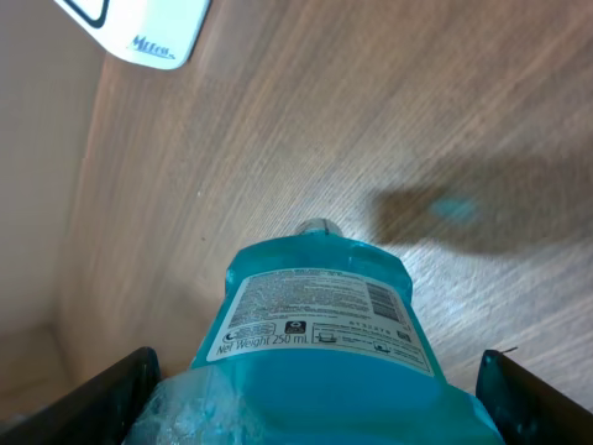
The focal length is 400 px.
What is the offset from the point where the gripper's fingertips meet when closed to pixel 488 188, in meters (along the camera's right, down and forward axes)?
(0.086, -0.051, 0.091)

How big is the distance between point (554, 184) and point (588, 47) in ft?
0.182

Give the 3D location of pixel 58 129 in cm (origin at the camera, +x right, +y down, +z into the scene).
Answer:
(-30.4, -12.0, 53.0)

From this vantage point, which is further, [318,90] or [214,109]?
[214,109]

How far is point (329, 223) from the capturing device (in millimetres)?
253

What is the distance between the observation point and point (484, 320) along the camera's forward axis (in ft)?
0.647

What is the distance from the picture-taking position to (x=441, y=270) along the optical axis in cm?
21.0

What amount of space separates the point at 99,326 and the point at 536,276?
640mm

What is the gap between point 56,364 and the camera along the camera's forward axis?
837 millimetres

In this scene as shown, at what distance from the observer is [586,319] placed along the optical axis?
0.165m

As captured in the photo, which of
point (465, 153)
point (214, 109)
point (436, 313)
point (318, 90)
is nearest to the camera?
point (465, 153)

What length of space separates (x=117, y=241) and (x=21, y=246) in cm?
24.2

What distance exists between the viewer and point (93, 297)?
64.0 centimetres

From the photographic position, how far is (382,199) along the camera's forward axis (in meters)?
0.231

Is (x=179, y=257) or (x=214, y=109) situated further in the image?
(x=179, y=257)

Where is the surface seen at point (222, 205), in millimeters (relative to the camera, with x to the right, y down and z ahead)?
(-62, -14, 348)

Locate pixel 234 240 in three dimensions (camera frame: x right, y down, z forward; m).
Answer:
(-0.052, 0.015, 0.344)

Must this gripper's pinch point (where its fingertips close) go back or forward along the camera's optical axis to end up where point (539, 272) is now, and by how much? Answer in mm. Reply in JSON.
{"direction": "forward", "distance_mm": 81}

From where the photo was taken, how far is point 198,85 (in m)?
0.347

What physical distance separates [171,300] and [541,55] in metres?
0.405

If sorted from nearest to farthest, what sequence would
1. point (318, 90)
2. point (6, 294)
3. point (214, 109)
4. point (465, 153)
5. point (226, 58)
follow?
1. point (465, 153)
2. point (318, 90)
3. point (226, 58)
4. point (214, 109)
5. point (6, 294)

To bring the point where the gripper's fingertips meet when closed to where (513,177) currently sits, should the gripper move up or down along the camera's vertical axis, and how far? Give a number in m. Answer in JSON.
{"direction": "up", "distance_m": 0.055}

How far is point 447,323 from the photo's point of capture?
0.697 feet

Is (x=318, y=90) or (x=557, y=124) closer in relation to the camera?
(x=557, y=124)

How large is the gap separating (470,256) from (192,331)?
1.037ft

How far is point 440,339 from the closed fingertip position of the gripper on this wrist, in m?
0.146

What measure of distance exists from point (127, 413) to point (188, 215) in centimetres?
32.4
